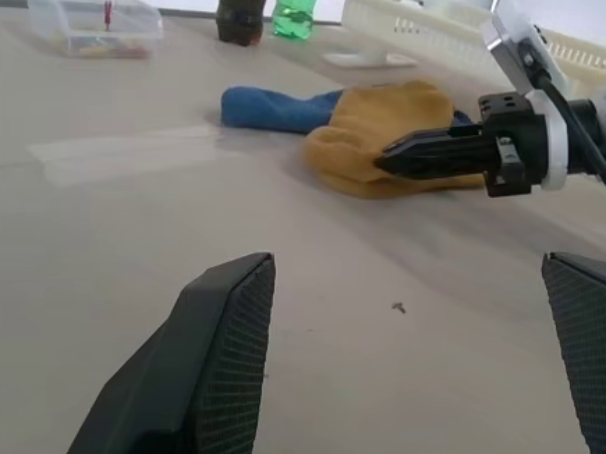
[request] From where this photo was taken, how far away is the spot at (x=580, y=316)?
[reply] I'd estimate 8.6 centimetres.
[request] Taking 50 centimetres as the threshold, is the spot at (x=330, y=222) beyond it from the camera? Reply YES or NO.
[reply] NO.
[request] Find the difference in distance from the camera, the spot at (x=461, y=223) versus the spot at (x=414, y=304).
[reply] Roughly 9.5 centimetres farther from the camera.
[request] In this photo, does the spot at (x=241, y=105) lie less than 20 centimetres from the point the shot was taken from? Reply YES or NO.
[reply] NO.
